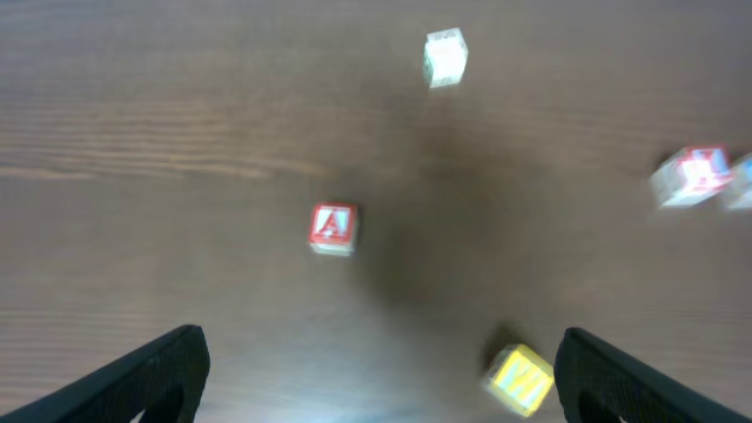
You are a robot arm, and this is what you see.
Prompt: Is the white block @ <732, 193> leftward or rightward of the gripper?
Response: For the white block @ <732, 193>, it's right.

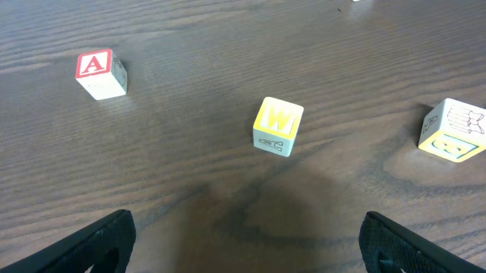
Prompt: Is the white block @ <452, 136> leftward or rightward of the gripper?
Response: For the white block @ <452, 136>, it's right.

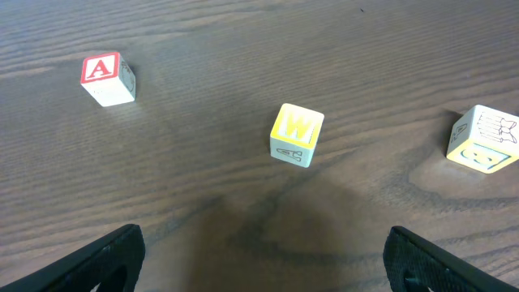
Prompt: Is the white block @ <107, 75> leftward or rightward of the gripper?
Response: For the white block @ <107, 75>, it's left.

